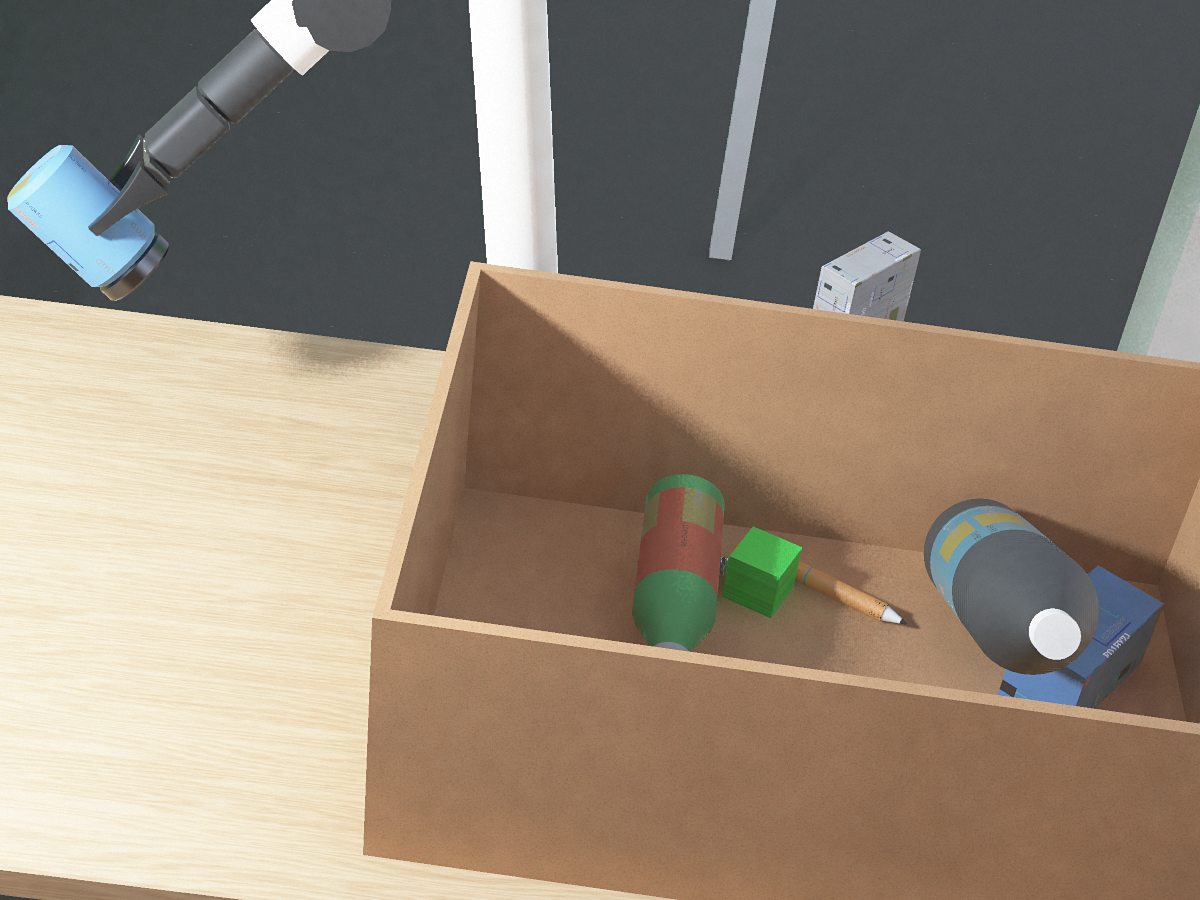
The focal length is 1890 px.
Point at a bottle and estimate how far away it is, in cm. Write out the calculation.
Position in the image: (679, 562)
Edge pixels: (639, 557), (719, 566)
Size in the image = √((719 − 639)² + (566 − 557)²) = 81 px
Physical size ≈ 6.1 cm
Distance = focal length × physical size ÷ size in the image = 1890 × 6.1 ÷ 81 = 142.3 cm
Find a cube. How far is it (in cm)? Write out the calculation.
Position in the image: (761, 572)
Edge pixels: (746, 607), (776, 536)
Size in the image = √((776 − 746)² + (607 − 536)²) = 77 px
Physical size ≈ 6.2 cm
Distance = focal length × physical size ÷ size in the image = 1890 × 6.2 ÷ 77 = 152.2 cm
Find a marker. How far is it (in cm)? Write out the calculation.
Position in the image: (846, 594)
Edge pixels: (797, 570), (906, 623)
Size in the image = √((906 − 797)² + (623 − 570)²) = 121 px
Physical size ≈ 9.6 cm
Distance = focal length × physical size ÷ size in the image = 1890 × 9.6 ÷ 121 = 150.0 cm
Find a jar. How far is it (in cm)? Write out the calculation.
Position in the image: (68, 215)
Edge pixels: (30, 168), (145, 279)
Size in the image = √((145 − 30)² + (279 − 168)²) = 160 px
Physical size ≈ 11.7 cm
Distance = focal length × physical size ÷ size in the image = 1890 × 11.7 ÷ 160 = 138.2 cm
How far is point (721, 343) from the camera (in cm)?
145.8
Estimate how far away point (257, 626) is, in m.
1.424
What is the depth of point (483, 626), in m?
1.134
